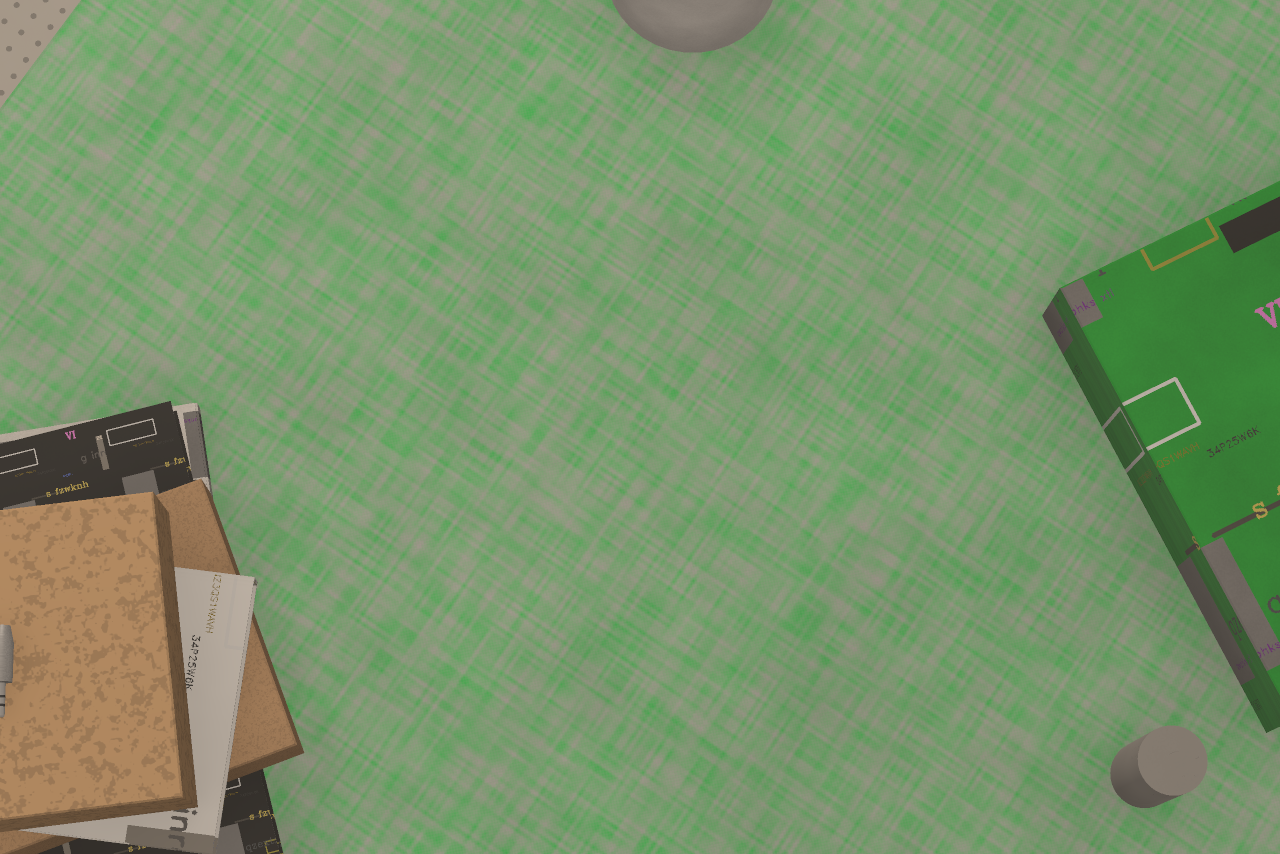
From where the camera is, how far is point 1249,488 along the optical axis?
1.325m

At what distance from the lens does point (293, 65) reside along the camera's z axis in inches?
55.53

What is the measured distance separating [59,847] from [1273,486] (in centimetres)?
54.9

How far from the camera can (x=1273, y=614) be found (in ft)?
4.310

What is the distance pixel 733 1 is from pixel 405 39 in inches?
6.39

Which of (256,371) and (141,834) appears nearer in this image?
(141,834)

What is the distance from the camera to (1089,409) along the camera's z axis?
1.385 meters

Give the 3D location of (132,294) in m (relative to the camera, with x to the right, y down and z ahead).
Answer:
(-0.232, -0.061, 1.387)

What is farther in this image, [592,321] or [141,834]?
[592,321]

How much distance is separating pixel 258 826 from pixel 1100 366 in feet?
1.376

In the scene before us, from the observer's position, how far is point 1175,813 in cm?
134.9

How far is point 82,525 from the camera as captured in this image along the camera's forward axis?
4.029 ft

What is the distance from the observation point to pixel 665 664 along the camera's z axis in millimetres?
1357

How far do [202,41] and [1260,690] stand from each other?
56.7cm

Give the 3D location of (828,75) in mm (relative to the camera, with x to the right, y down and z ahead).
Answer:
(88, -164, 1415)

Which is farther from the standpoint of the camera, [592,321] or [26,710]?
[592,321]

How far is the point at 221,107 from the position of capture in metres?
1.405

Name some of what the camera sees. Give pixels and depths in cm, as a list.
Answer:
- cylinder (1159,767): 128.6 cm
